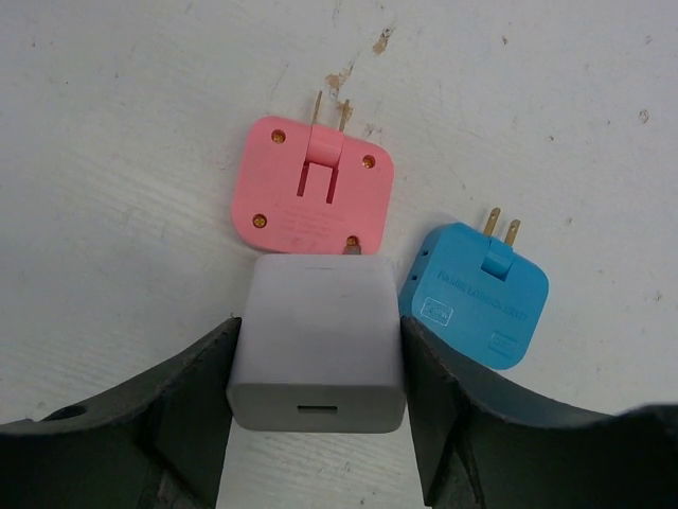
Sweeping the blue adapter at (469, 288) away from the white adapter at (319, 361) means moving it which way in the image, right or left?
right

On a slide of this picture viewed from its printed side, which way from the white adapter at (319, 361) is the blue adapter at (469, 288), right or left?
right

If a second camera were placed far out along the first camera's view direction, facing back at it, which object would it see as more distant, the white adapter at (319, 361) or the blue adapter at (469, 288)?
the white adapter

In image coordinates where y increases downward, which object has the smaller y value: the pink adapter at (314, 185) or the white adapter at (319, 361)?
the pink adapter

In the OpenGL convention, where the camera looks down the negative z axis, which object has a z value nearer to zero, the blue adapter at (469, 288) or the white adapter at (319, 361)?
the white adapter

